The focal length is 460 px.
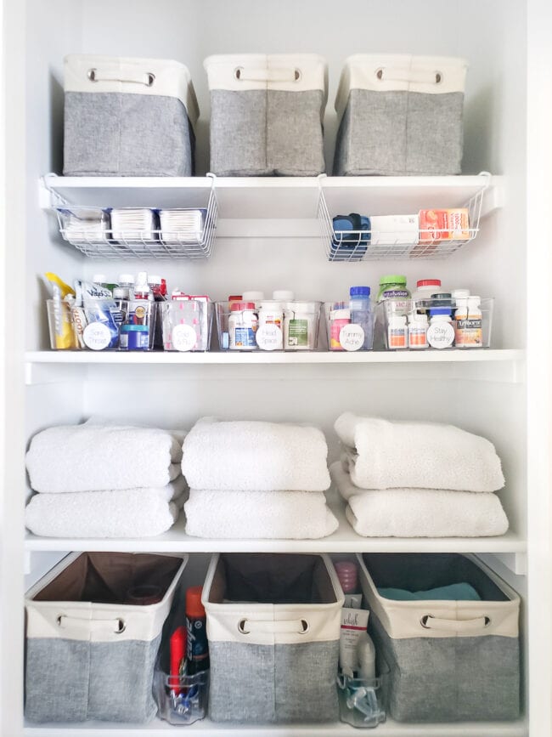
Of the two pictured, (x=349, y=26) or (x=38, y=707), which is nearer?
(x=38, y=707)

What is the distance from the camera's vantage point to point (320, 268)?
1310 mm

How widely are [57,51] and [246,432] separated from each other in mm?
1054

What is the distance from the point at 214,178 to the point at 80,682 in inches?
44.3

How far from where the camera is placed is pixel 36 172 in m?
1.03

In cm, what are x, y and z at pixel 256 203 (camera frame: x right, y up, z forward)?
(-5, 42, 115)

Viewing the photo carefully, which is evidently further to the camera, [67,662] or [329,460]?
[329,460]

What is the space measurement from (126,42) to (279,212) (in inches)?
26.1

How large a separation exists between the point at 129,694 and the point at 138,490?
16.4 inches

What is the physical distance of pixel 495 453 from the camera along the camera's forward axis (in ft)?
3.42

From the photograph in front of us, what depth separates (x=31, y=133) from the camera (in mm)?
1009

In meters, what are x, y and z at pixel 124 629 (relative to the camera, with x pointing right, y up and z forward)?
(-0.32, -0.55, 0.96)

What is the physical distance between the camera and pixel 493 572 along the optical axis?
3.67 feet

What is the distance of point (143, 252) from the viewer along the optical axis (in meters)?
1.18

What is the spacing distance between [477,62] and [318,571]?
1390 millimetres

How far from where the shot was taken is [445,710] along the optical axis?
0.96m

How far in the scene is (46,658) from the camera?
962 mm

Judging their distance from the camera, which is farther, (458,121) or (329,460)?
(329,460)

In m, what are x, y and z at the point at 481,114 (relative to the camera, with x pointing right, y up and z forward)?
(0.53, 0.65, 1.17)

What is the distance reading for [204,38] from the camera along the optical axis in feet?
4.25

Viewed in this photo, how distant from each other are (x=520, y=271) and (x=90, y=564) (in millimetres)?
1285
